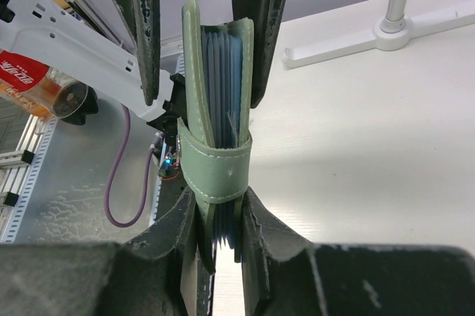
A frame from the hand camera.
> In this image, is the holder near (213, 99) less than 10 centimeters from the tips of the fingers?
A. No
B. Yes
B
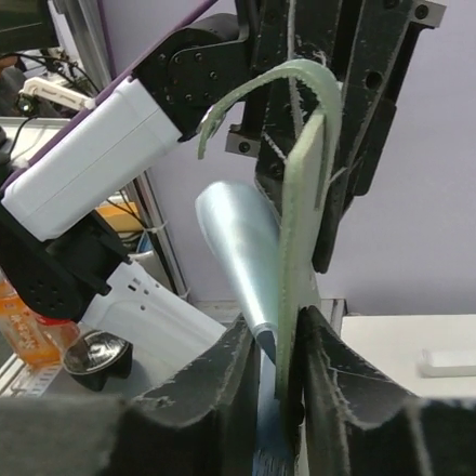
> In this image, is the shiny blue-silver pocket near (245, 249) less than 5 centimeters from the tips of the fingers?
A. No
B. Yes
B
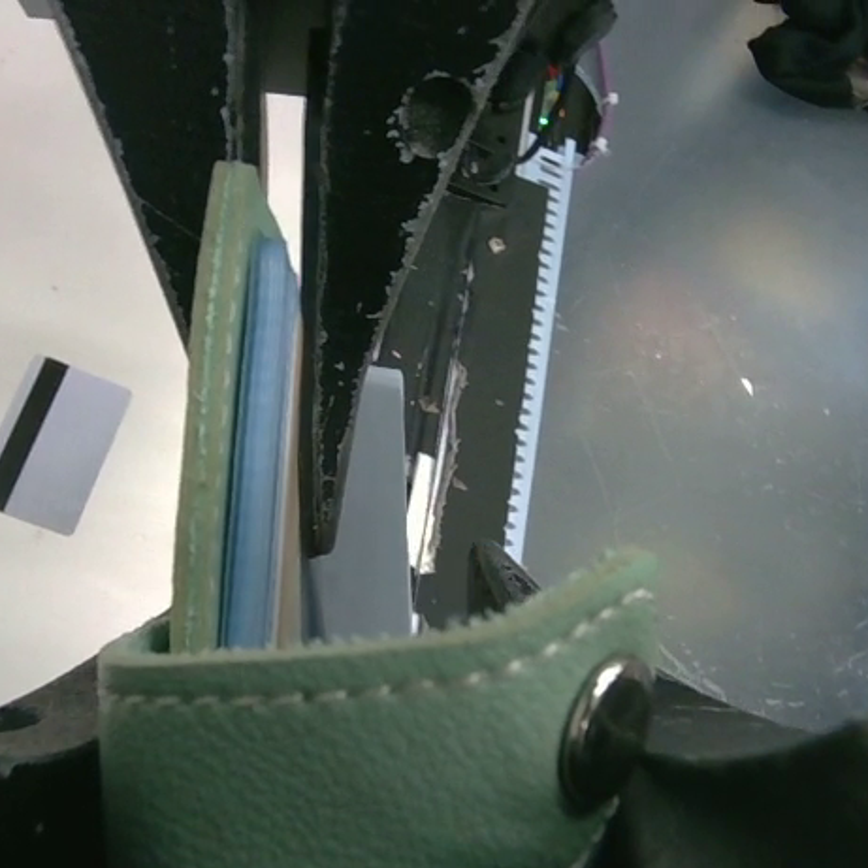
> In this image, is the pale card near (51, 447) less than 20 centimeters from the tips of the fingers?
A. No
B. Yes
A
